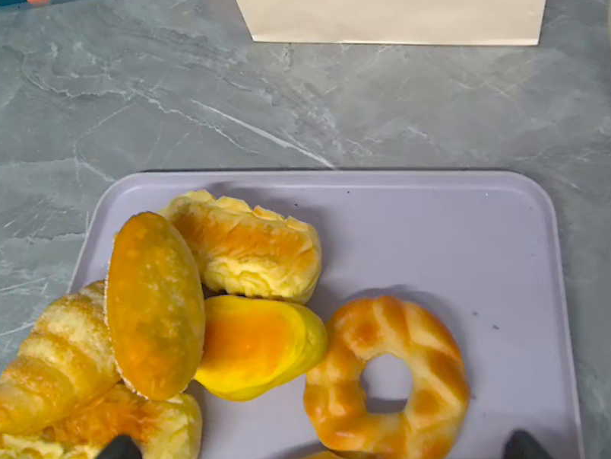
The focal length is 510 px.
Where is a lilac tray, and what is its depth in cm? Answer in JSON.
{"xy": [446, 239], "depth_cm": 38.6}
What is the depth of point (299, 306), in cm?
33.9
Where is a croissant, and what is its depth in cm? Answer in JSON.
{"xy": [61, 372], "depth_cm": 31.9}
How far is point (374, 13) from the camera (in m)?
0.47
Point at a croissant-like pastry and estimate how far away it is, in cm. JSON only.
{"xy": [259, 251], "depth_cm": 36.4}
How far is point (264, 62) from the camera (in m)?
0.52
